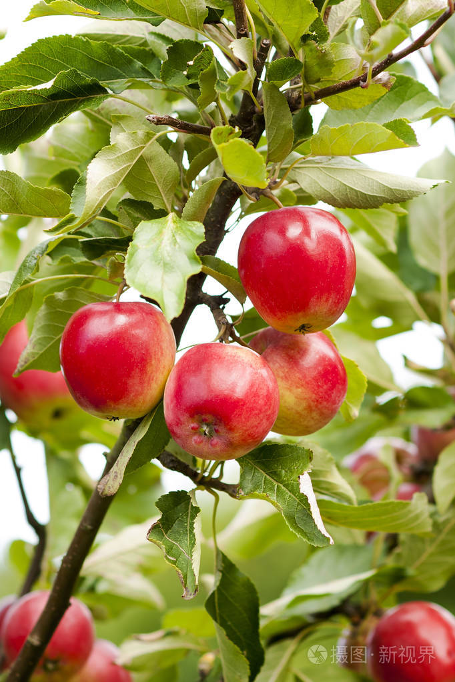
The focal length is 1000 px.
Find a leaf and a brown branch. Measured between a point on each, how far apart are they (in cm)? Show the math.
Leaf: pixel (355, 183), depth ≈ 57.9 cm
Brown branch: pixel (196, 475), depth ≈ 62.2 cm
Offset across the image ≈ 19.8 cm
Depth offset = 62.2 - 57.9 = 4.3 cm
Total distance = √(offset across the image² + depth offset²) = √(19.8² + 4.3²) = 20.3 cm
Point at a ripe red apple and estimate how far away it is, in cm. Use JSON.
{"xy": [298, 267], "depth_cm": 54.6}
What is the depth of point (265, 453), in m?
0.586
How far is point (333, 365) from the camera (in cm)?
60.0
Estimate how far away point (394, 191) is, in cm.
57.1
